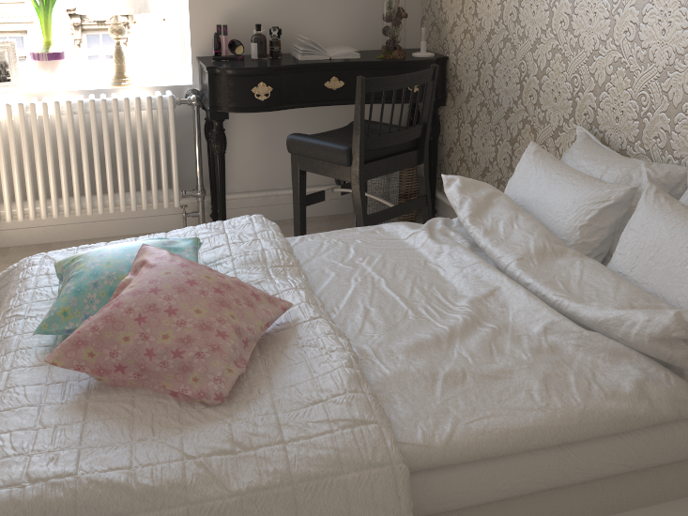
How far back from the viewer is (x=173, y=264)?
1.71 meters

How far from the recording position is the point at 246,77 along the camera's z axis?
3408 millimetres

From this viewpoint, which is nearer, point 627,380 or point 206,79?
point 627,380

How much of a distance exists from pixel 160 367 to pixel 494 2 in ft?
7.42

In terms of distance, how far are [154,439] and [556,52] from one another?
6.64 ft

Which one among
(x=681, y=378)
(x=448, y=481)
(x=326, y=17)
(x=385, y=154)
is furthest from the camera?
(x=326, y=17)

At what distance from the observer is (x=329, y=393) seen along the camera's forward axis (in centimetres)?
150

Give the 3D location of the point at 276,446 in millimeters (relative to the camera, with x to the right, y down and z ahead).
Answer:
(-110, 304, 1398)

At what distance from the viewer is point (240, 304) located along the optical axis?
1.67 metres

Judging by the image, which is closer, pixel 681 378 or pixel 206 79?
pixel 681 378

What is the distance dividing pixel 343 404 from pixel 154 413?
0.34m

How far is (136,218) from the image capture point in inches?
154

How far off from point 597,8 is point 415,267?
1.08m

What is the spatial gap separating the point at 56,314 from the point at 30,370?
5.2 inches

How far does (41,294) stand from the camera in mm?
2011

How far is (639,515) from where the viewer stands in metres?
1.60

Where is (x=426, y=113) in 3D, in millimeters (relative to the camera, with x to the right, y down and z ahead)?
(330, -575, 3265)

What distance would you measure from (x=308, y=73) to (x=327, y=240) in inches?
52.6

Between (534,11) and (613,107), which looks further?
(534,11)

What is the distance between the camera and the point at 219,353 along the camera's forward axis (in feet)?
5.09

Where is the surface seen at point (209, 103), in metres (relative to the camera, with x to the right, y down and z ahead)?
(-0.57, -0.65, 3.48)

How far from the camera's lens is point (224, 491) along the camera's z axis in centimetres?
133

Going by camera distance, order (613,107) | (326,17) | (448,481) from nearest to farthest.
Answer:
(448,481) < (613,107) < (326,17)
